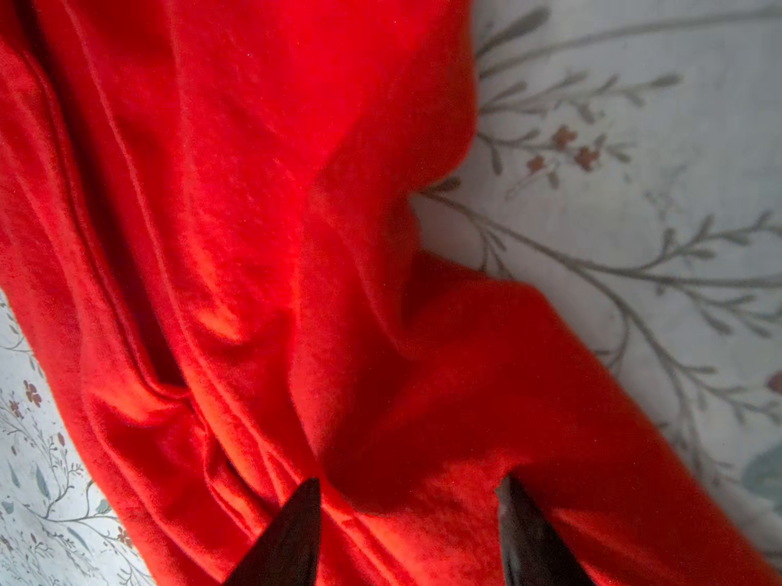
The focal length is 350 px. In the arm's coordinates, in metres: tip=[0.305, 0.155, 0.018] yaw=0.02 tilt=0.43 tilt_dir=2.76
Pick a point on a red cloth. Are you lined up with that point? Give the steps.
Red cloth: at (181, 158)
Spot straight below the gripper: (408, 500)
Error right in the image ≈ -0.064 m
Error up in the image ≈ 0.083 m
Image right, in the arm's axes = (cos(yaw), sin(yaw)) = (cos(0.02), sin(0.02)) = (1.000, 0.020)
Image up, in the arm's axes = (-sin(yaw), cos(yaw)) = (-0.020, 1.000)
Move = error right · image right + error up · image up = -0.064 · (1.000, 0.020) + 0.083 · (-0.020, 1.000) = (-0.066, 0.082) m
Goal = tip + move = (0.305, 0.155) + (-0.066, 0.082) = (0.239, 0.237) m
Distance to move = √((-0.066)² + 0.082²) = 0.105 m
Lined up (within 0.02 m)? 0.105 ≥ 0.02, so no
